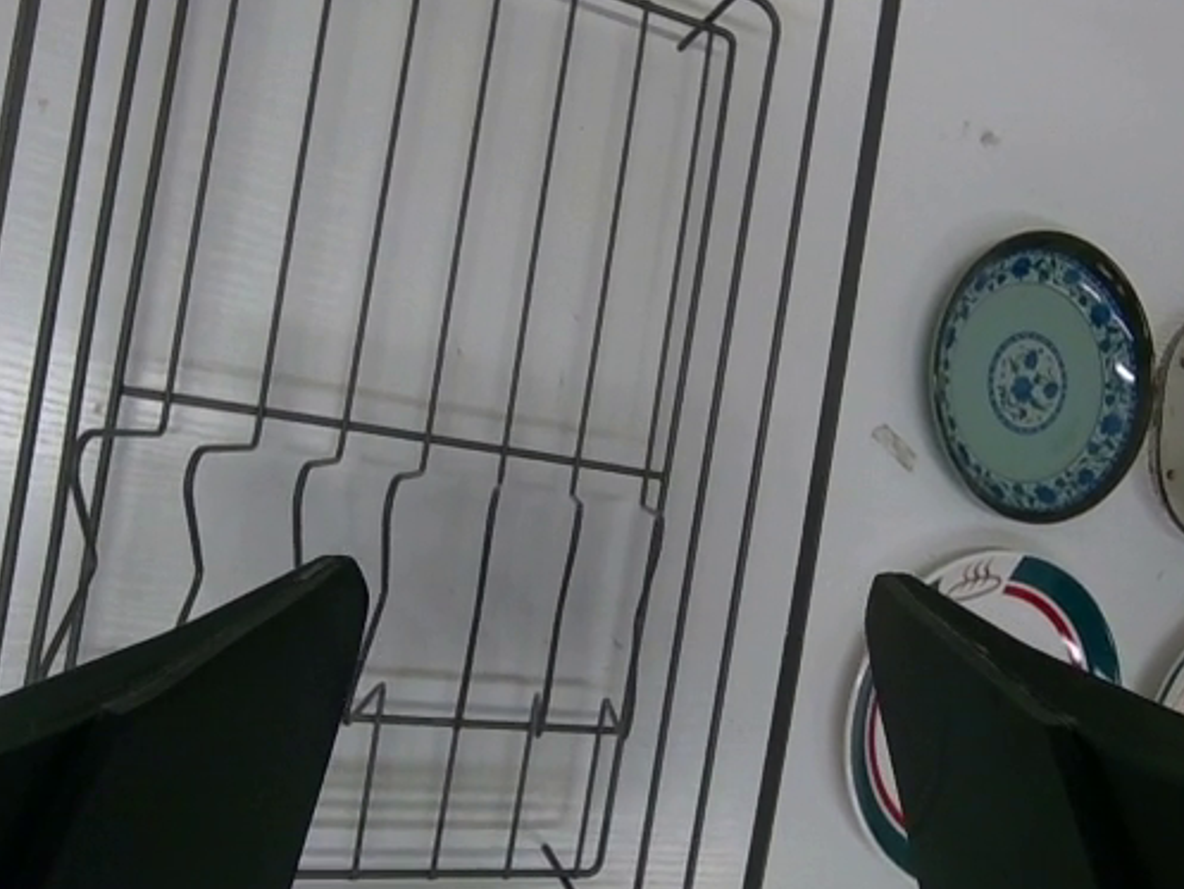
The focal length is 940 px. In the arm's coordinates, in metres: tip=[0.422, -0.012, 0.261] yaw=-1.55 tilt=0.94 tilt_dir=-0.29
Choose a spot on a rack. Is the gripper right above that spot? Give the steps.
Rack: at (830, 375)
Spot straight below the gripper: (395, 513)
Offset right in the image ≈ 0.137 m
Offset up in the image ≈ 0.052 m
Image right, in the arm's axes = (cos(yaw), sin(yaw)) = (cos(-1.55), sin(-1.55)) = (0.021, -1.000)
Image up, in the arm's axes = (-sin(yaw), cos(yaw)) = (1.000, 0.021)
Move = offset right × image right + offset up × image up = 0.137 × (0.021, -1.000) + 0.052 × (1.000, 0.021) = (0.055, -0.136) m
New position = tip + move = (0.422, -0.012) + (0.055, -0.136) = (0.477, -0.148) m
Length of the move = √(0.055² + (-0.136)²) = 0.147 m
Lined up (within 0.02 m)? 0.147 ≥ 0.02, so no
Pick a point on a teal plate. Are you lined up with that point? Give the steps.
Teal plate: at (1039, 372)
Spot straight below the gripper: (395, 513)
Offset right in the image ≈ 0.332 m
Offset up in the image ≈ 0.072 m
Image right, in the arm's axes = (cos(yaw), sin(yaw)) = (cos(-1.55), sin(-1.55)) = (0.021, -1.000)
Image up, in the arm's axes = (-sin(yaw), cos(yaw)) = (1.000, 0.021)
Move = offset right × image right + offset up × image up = 0.332 × (0.021, -1.000) + 0.072 × (1.000, 0.021) = (0.079, -0.330) m
New position = tip + move = (0.422, -0.012) + (0.079, -0.330) = (0.501, -0.342) m
Length of the move = √(0.079² + (-0.330)²) = 0.339 m
Lined up (within 0.02 m)? 0.339 ≥ 0.02, so no
